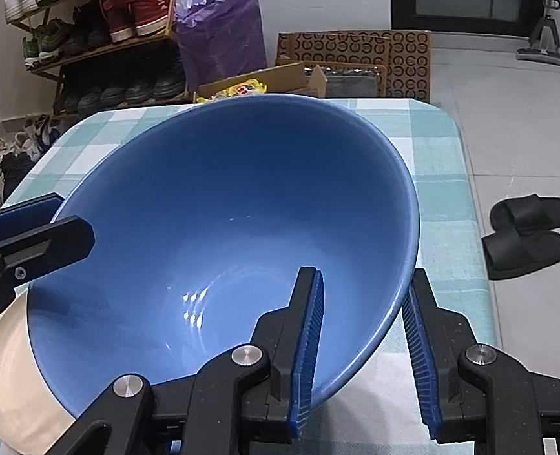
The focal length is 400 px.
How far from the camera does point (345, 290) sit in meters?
0.173

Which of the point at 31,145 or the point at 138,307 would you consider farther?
the point at 31,145

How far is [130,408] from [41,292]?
11.7 centimetres

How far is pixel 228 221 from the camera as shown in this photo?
8.68 inches

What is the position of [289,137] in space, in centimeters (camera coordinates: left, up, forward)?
(-0.4, 4.4, 19.1)

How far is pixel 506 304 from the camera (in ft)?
2.442

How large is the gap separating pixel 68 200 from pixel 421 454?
10.61 inches

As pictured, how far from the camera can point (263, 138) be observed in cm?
19.9

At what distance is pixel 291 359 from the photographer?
84 mm

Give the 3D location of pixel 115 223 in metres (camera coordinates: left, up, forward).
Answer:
(0.089, 0.000, 0.201)

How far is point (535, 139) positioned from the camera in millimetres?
1105

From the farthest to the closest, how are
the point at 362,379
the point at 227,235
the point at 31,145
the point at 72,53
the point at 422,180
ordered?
the point at 31,145, the point at 72,53, the point at 422,180, the point at 362,379, the point at 227,235

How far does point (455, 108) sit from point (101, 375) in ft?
4.711

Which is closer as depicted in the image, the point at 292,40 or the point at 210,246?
the point at 210,246

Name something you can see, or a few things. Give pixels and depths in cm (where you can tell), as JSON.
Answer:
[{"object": "checked table", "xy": [439, 149], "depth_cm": 45.7}, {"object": "cream plate", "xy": [19, 395]}, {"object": "large blue bowl", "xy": [225, 202], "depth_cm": 21.8}]

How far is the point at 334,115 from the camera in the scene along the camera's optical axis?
16.8cm

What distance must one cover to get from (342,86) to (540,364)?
0.934 metres

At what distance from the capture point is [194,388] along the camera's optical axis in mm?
76
